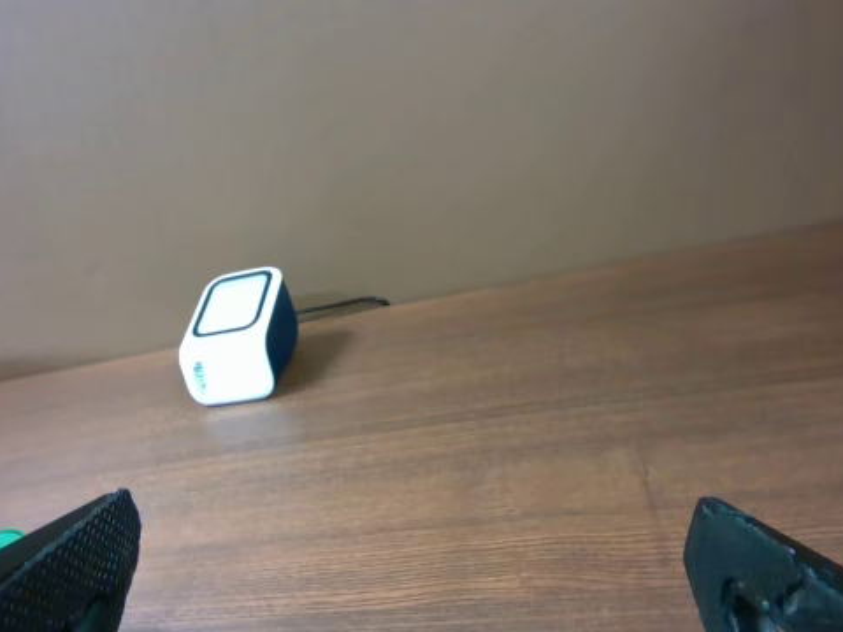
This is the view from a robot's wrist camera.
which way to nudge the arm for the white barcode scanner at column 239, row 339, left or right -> left
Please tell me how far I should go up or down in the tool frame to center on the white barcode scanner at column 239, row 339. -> down by 162 mm
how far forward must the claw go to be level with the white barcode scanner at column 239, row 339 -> 382 mm
